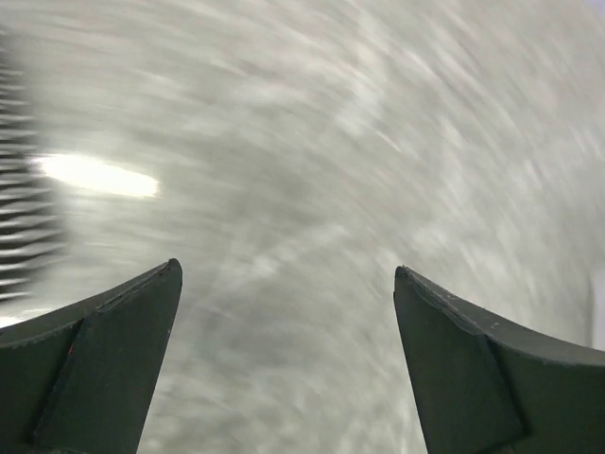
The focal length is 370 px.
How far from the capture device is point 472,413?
0.081m

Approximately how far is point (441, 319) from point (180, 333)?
0.857 ft

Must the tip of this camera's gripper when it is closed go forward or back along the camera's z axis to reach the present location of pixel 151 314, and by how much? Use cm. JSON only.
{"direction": "back", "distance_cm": 2.8}

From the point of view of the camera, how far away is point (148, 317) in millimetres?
119

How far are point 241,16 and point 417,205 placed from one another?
0.844 ft

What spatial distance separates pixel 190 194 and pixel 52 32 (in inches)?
6.04

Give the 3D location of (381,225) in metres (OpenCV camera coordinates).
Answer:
(0.084, -0.004, 0.389)

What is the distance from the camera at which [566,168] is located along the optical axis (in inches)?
20.08

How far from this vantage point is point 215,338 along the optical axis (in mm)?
322

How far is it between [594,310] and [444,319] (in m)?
0.594

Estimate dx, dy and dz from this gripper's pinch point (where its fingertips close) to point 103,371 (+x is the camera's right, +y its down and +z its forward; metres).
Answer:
(-0.044, 0.018, -0.057)

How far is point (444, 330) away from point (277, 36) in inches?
12.78

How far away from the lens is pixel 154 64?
30.0cm

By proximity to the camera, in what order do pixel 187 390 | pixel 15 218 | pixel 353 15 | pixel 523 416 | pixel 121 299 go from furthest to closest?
1. pixel 353 15
2. pixel 187 390
3. pixel 15 218
4. pixel 121 299
5. pixel 523 416

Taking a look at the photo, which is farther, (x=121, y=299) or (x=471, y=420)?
(x=121, y=299)

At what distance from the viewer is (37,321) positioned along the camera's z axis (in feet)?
0.285

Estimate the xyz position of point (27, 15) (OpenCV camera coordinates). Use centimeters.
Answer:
(-19.8, -15.5, 26.6)

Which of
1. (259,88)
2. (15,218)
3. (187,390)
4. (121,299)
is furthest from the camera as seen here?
(259,88)

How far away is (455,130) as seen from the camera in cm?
42.8

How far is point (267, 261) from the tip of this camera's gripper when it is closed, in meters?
0.193

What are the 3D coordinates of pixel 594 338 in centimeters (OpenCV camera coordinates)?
(42.6, 15.8, 53.2)

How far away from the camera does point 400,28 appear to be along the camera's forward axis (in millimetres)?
396

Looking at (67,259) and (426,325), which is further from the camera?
(67,259)

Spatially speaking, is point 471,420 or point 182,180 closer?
point 471,420

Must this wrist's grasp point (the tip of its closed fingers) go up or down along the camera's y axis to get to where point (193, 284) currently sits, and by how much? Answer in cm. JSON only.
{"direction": "down", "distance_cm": 2.9}

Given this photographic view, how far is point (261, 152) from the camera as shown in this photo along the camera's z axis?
0.336m

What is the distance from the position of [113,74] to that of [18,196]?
0.380 feet
